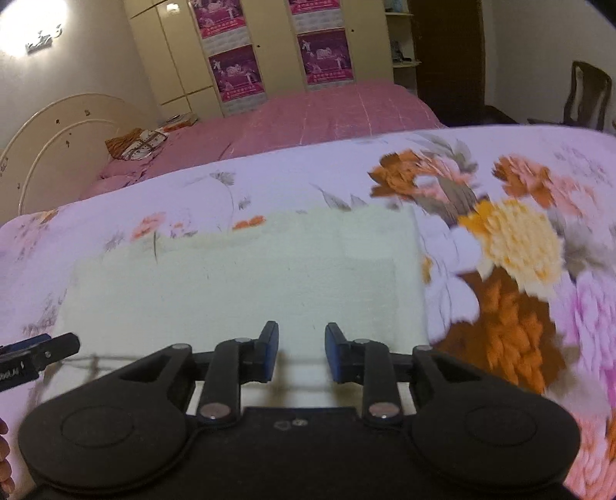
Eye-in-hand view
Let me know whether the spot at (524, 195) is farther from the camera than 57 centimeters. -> No
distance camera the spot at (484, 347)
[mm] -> About 159 millimeters
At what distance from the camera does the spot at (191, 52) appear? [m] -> About 1.782 meters
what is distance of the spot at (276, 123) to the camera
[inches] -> About 50.3 inches
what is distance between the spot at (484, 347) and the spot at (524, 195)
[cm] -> About 20.2 centimeters
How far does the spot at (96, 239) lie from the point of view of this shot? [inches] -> About 14.7 inches
